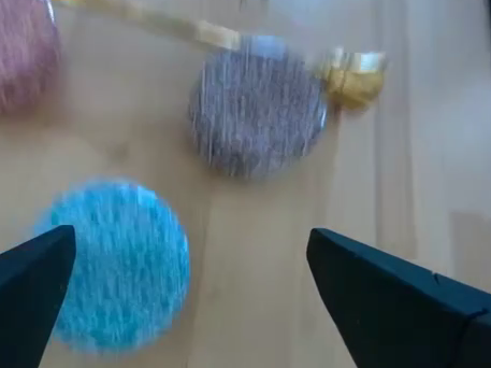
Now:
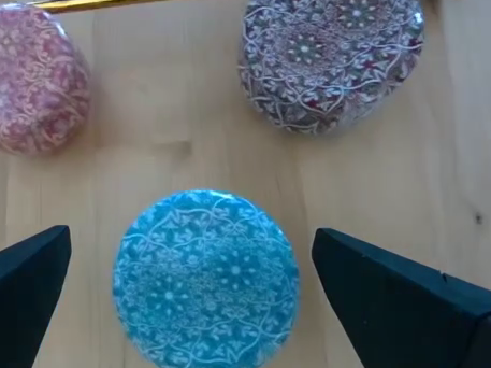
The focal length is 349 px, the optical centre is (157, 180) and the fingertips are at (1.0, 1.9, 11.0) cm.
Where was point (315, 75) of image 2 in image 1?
[245, 129]
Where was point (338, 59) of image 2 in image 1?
[265, 126]
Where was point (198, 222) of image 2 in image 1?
[121, 212]
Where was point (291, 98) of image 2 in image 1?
[223, 141]
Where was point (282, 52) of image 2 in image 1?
[226, 103]
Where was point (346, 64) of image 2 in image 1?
[269, 131]
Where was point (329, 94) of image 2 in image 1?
[250, 148]
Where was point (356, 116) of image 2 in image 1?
[264, 173]
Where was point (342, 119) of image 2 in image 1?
[254, 172]
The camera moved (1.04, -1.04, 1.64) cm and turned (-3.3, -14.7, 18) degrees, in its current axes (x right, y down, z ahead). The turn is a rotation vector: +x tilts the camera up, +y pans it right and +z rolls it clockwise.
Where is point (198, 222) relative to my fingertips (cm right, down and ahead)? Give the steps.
Same point in image 1: (121, 212)
Lens distortion: small
With the camera's turn undone = (121, 212) rotated by (3.3, 14.7, -18) degrees = (218, 188)
Disparity in y = 188 - 222 = -34 px
Pixels from centre = 188 - 180 = 8 px
Depth = (focal length · move down - pixels from centre · move ahead) / disparity = (349 · (-1.04) - 8 · 1.64) / (-34) = (-362.96 - 13.12) / (-34) = -376.08 / (-34) = 11.1 cm
Right of the camera = (x - centre x) · depth / focal length = (198 - 157) · 11.1 / 349 = 1.3 cm
Down from the camera = (y - centre y) · depth / focal length = (222 - 180) · 11.1 / 349 = 1.3 cm
From the fingertips = (right, down, depth) - fingertips = (1.3, 1.3, 11.1) - (1.0, 1.9, 11.0) = (0.3, -0.6, 0.1) cm
Between the fingers? yes
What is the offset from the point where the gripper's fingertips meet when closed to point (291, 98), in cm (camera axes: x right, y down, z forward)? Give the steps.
Same point in image 1: (223, 141)
Lens distortion: small
With the camera's turn undone = (223, 141) rotated by (3.3, 14.7, -18) degrees = (302, 82)
Disparity in y = 82 - 98 = -16 px
Pixels from centre = 82 - 180 = -98 px
Depth = (focal length · move down - pixels from centre · move ahead) / disparity = (349 · (-1.04) - (-98) · 1.64) / (-16) = (-362.96 - (-160.72)) / (-16) = -202.24 / (-16) = 12.6 cm
Right of the camera = (x - centre x) · depth / focal length = (291 - 157) · 12.6 / 349 = 4.8 cm
Down from the camera = (y - centre y) · depth / focal length = (98 - 180) · 12.6 / 349 = -3.0 cm
From the fingertips = (right, down, depth) - fingertips = (4.8, -3.0, 12.6) - (1.0, 1.9, 11.0) = (3.8, -4.9, 1.6) cm
Between the fingers? no
